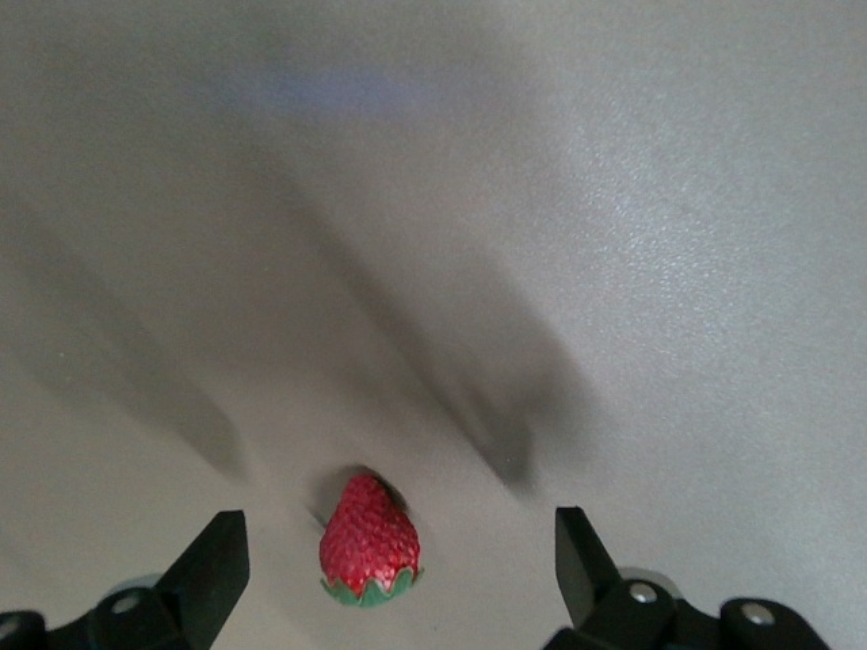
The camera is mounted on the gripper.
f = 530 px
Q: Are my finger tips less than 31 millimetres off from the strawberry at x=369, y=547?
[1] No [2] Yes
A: [2]
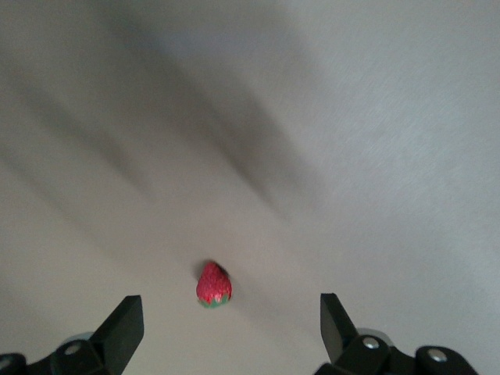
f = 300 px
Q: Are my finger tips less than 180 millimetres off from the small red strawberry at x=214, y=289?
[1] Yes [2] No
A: [1]
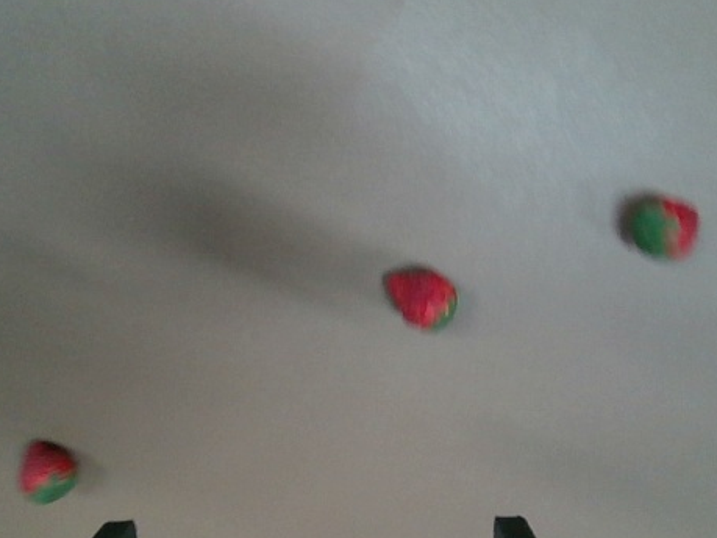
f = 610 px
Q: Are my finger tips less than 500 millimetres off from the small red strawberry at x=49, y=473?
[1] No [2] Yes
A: [2]
